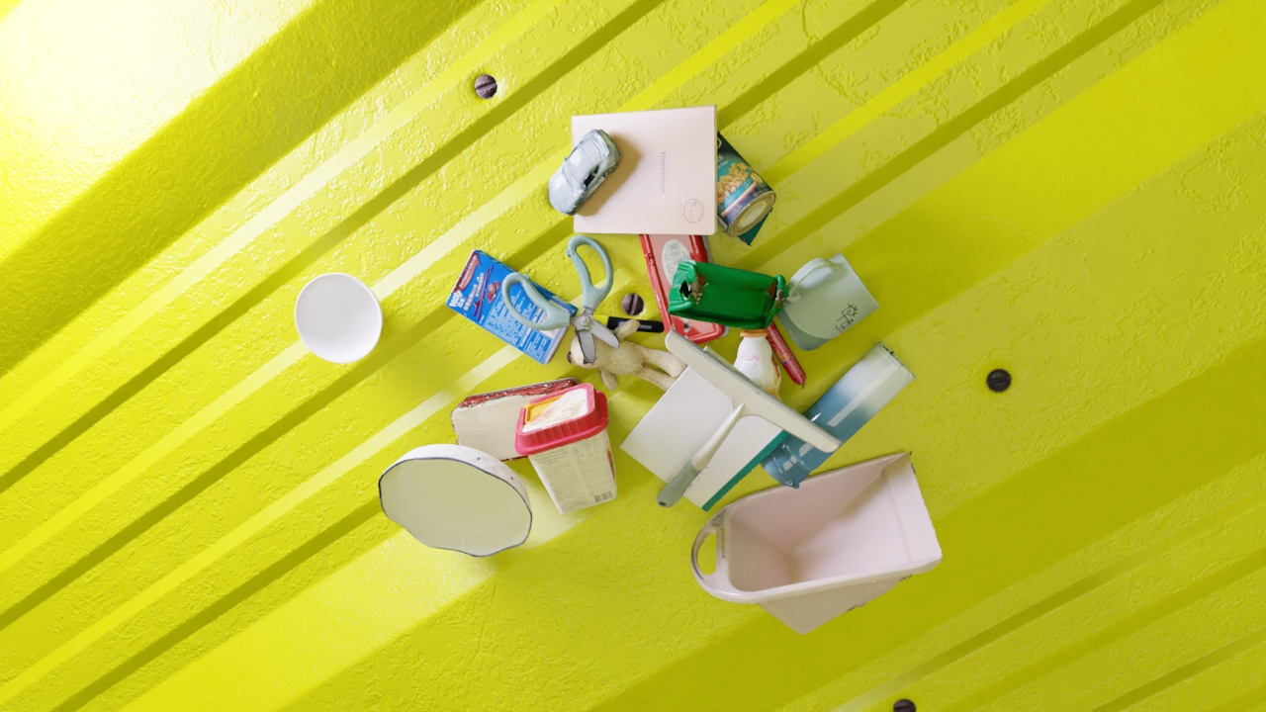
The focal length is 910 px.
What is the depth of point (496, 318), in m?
1.169
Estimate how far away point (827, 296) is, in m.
1.057
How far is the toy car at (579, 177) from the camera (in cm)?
112.1
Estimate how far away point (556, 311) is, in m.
1.133
